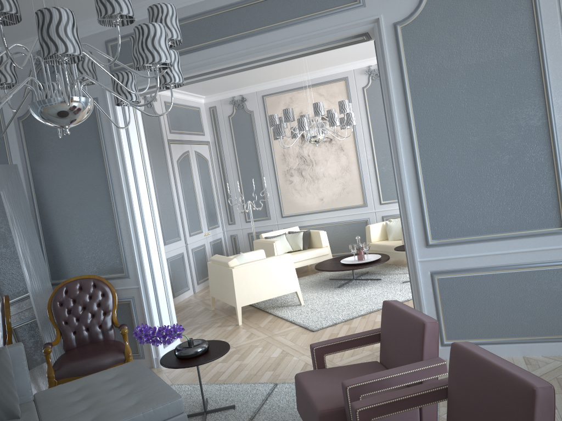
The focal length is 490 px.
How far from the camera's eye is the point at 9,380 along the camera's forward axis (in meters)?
2.45

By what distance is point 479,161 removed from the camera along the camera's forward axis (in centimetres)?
299

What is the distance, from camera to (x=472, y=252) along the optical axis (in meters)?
3.05

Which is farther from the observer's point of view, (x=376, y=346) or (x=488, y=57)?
(x=376, y=346)

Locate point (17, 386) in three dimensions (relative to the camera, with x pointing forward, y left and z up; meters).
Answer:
(2.58, 1.40, -0.98)

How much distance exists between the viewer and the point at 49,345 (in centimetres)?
331

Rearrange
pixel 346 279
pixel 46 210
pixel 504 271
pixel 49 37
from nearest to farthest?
pixel 49 37 < pixel 504 271 < pixel 46 210 < pixel 346 279

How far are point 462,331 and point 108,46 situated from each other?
10.7ft

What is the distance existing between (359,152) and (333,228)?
3.79 feet

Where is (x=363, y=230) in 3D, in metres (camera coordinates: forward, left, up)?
(6.92, -1.17, -0.41)

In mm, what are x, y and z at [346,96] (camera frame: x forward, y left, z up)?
(6811, -918, 1483)

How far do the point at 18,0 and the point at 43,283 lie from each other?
213cm

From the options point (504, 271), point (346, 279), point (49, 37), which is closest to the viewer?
point (49, 37)

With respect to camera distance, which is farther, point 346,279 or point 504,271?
point 346,279

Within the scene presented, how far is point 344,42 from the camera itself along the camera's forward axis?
3354 millimetres

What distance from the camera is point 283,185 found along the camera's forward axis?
7229 millimetres

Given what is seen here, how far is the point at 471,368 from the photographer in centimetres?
167

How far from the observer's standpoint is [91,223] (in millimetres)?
3938

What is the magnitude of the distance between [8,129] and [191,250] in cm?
303

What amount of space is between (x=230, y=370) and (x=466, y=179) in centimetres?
212

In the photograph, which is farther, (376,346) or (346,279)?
(346,279)

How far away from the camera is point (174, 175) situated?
6402mm

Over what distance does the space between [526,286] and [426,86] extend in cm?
137
